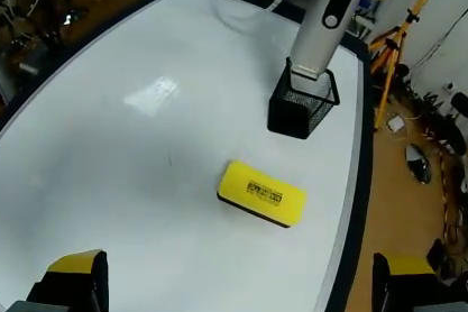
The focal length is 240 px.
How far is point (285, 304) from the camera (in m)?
0.248
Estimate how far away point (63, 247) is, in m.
0.218
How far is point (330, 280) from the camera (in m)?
0.273
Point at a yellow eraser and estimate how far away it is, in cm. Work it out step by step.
Position in the image: (246, 187)
Endpoints: (223, 177), (301, 212)
Span in the image = sqrt((301 - 223)**2 + (212 - 177)**2) = 85 px
Physical span ~ 10.9 cm
Distance from the camera = focal length * physical span / span in the image = 240 * 10.9 / 85 = 30.8 cm
